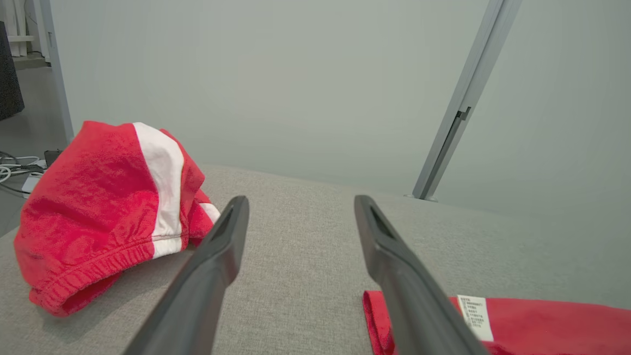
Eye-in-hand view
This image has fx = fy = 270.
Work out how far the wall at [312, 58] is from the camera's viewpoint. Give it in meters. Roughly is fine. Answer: approximately 0.60 m
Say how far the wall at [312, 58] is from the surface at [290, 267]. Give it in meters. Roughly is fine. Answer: approximately 0.49 m
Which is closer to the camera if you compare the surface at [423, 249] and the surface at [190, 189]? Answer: the surface at [190, 189]
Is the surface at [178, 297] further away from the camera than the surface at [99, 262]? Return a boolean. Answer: false
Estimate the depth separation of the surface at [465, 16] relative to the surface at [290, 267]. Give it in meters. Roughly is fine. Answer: approximately 0.31 m
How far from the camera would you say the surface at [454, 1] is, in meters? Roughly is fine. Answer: approximately 0.56 m
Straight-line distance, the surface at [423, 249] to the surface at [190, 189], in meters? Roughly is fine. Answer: approximately 0.27 m
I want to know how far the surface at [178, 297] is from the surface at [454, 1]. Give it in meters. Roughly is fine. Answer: approximately 0.72 m
